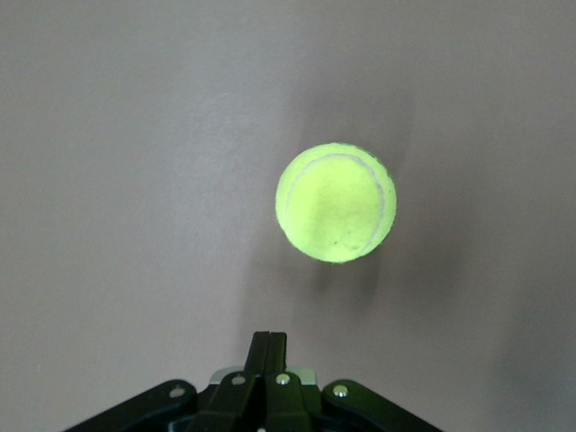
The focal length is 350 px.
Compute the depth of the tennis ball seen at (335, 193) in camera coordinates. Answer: Somewhere near 17.6cm.
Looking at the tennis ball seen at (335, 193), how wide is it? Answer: About 6.4cm across.
